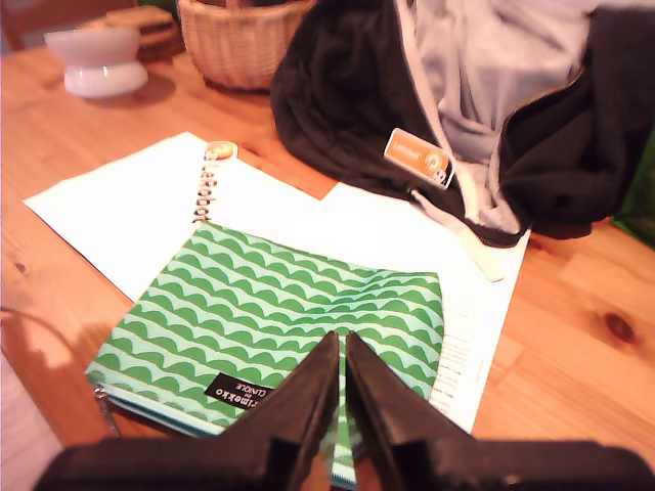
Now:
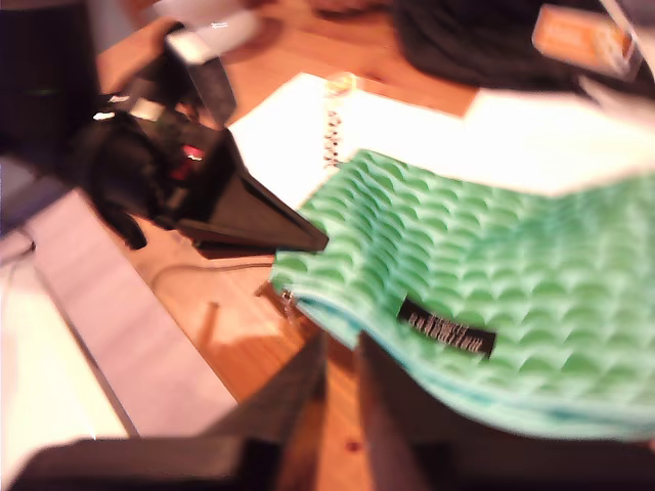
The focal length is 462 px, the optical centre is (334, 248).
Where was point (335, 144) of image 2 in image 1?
[207, 202]
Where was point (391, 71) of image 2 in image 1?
[268, 149]
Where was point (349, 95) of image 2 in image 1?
[227, 162]
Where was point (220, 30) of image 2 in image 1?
[107, 75]
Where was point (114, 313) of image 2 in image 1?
out of view
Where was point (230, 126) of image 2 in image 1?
[102, 166]
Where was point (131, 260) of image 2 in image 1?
out of view
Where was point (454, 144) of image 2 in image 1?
[312, 222]
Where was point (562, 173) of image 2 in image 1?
[391, 259]
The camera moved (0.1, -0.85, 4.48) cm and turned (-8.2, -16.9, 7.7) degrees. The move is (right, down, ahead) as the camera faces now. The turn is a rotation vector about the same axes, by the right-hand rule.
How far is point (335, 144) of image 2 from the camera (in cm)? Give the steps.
In image 1: (207, 202)
Lens distortion: small
Corrected for the turn = (207, 202) rotated by (8.2, 16.9, -7.7) degrees = (336, 145)
Disparity in x = 336 - 335 = 1 px, too small to triangulate
Depth ≈ 45.6 cm
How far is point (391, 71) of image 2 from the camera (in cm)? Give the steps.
In image 1: (268, 149)
Lens distortion: small
Corrected for the turn = (268, 149) rotated by (8.2, 16.9, -7.7) degrees = (387, 78)
Disparity in y = 78 - 71 = 7 px, too small to triangulate
Depth ≈ 51.5 cm
